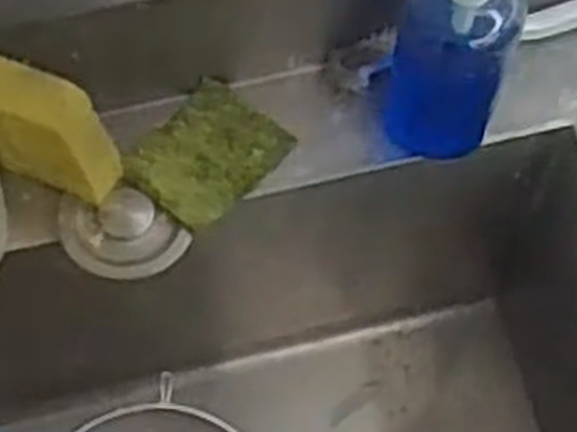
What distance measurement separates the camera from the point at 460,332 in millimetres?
1018

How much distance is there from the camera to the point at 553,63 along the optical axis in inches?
31.17

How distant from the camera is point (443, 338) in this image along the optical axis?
1.016 metres

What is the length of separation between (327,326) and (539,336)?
18.9 centimetres

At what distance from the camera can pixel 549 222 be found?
0.955 m

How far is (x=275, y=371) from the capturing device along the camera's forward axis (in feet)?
3.207

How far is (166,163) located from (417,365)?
1.248ft

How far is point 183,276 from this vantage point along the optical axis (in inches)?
37.19

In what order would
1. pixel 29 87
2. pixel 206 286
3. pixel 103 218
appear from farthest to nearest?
pixel 206 286
pixel 103 218
pixel 29 87

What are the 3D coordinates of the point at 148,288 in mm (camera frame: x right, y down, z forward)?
(-117, 61, 932)

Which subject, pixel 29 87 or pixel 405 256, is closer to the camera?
pixel 29 87

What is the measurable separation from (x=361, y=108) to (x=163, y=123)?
0.133 metres

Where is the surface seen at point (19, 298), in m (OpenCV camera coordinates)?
(-0.215, 0.066, 0.893)

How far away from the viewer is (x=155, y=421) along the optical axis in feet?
3.051

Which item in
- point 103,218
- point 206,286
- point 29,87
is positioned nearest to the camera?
point 29,87

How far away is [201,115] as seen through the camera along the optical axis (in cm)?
75.2

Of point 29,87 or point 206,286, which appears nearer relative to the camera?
point 29,87

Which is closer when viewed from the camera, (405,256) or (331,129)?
(331,129)

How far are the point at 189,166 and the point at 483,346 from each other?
1.325 feet

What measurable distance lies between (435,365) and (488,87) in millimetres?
373

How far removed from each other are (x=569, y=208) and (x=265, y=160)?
318 mm

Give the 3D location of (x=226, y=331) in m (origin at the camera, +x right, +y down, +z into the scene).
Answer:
(-0.053, 0.100, 0.964)

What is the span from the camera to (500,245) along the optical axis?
975mm
